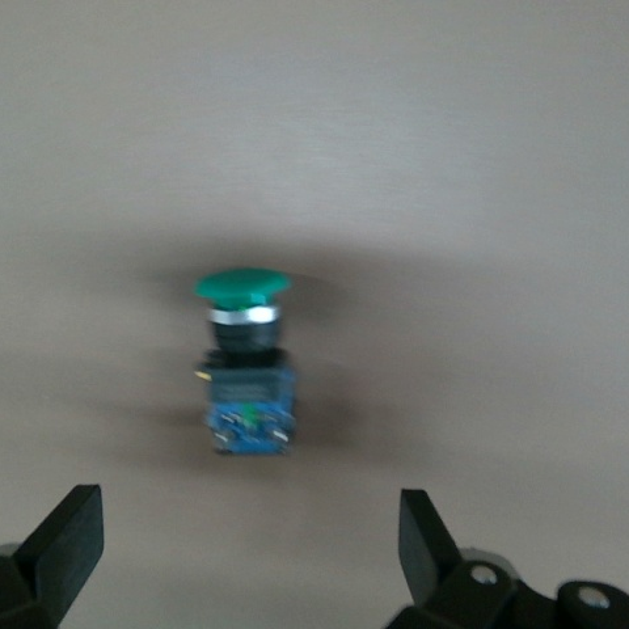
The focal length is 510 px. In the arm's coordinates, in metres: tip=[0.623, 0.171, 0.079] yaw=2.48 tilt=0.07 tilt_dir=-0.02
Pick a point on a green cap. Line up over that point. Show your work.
Green cap: at (237, 288)
Going straight down, the gripper lands at: (269, 437)
Offset right in the image ≈ -0.012 m
Offset up in the image ≈ 0.063 m
Image right, in the arm's axes = (cos(yaw), sin(yaw)) = (cos(2.48), sin(2.48)) = (-0.789, 0.614)
Image up, in the arm's axes = (-sin(yaw), cos(yaw)) = (-0.614, -0.789)
Move = offset right × image right + offset up × image up = -0.012 × (-0.789, 0.614) + 0.063 × (-0.614, -0.789) = (-0.029, -0.057) m
Goal = tip + move = (0.623, 0.171) + (-0.029, -0.057) = (0.594, 0.114) m
Distance to move = √((-0.029)² + (-0.057)²) = 0.064 m
Lined up already (within 0.02 m)? 0.064 ≥ 0.02, so no
